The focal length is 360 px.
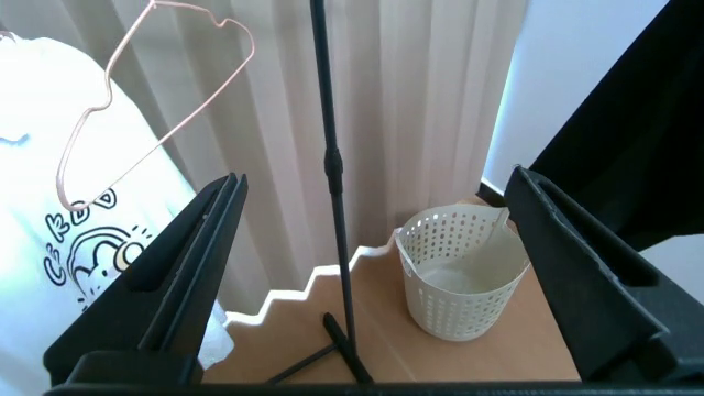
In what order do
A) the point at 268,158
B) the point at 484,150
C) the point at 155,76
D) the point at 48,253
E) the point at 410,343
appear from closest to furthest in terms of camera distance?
the point at 48,253, the point at 155,76, the point at 268,158, the point at 410,343, the point at 484,150

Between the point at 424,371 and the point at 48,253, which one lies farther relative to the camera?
the point at 424,371

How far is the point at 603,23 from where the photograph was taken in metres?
1.049

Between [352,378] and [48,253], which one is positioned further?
[352,378]

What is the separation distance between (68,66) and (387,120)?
854 mm

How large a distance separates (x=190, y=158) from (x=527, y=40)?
118.0 cm

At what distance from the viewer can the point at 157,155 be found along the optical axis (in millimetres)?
636

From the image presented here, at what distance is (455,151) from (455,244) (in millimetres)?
377

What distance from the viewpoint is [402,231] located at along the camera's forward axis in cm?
118.7

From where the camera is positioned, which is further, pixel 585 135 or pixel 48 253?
pixel 585 135

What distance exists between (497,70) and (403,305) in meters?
0.928

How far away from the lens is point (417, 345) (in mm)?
1217

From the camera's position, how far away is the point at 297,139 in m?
1.082

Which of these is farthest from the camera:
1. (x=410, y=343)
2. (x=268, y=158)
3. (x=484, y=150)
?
(x=484, y=150)

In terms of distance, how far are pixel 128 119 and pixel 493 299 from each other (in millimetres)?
985

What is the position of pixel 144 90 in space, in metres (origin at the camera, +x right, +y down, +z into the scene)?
(-0.421, -0.222, 0.748)

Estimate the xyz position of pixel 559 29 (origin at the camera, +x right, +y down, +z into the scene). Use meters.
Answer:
(0.686, -0.544, 1.157)

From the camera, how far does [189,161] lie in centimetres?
88.9

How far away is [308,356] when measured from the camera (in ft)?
3.944

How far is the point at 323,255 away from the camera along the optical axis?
4.654ft

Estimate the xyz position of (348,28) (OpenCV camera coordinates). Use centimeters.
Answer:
(0.3, -43.9, 93.5)

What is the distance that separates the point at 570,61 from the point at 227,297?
1386mm

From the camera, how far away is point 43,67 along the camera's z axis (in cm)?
44.9
